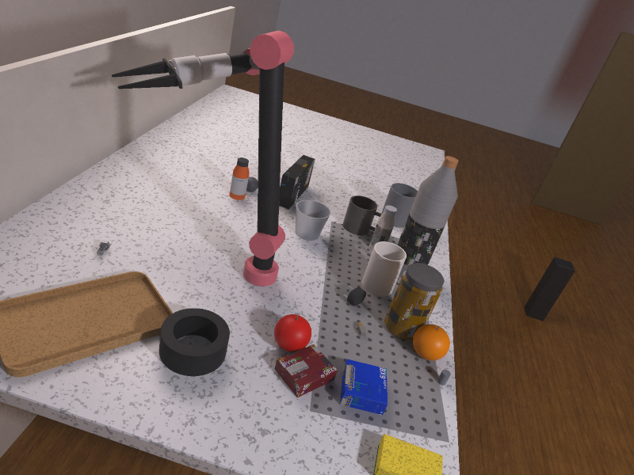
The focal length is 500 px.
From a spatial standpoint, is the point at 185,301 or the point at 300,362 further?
the point at 185,301

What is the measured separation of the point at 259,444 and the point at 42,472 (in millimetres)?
908

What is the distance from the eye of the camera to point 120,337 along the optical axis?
0.866 metres

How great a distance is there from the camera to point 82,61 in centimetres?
114.7

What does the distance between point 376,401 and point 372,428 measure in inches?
1.72

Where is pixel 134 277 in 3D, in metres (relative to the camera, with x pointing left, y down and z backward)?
(0.366, 0.080, -1.000)

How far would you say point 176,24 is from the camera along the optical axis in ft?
5.080

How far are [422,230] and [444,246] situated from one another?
11.31 inches

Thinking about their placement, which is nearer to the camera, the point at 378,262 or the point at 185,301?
the point at 185,301

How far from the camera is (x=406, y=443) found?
0.789 m

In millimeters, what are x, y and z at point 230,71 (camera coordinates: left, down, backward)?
(188, -360, -1083)

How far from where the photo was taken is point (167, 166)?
1.424 metres

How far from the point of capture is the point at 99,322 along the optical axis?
2.897 ft

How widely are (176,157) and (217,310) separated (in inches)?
26.43

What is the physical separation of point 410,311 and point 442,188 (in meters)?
0.292

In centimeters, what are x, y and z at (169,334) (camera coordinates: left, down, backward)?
(24.8, 16.3, -83.8)

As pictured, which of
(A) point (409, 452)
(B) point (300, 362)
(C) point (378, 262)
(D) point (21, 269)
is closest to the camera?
(A) point (409, 452)

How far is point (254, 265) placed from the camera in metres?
1.068

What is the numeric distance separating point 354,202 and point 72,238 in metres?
0.705

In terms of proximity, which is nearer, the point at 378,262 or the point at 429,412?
the point at 429,412

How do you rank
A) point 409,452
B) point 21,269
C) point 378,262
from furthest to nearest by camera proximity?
point 378,262
point 21,269
point 409,452

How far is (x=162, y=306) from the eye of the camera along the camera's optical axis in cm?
95.1

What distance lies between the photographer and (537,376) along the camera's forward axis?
2111 millimetres
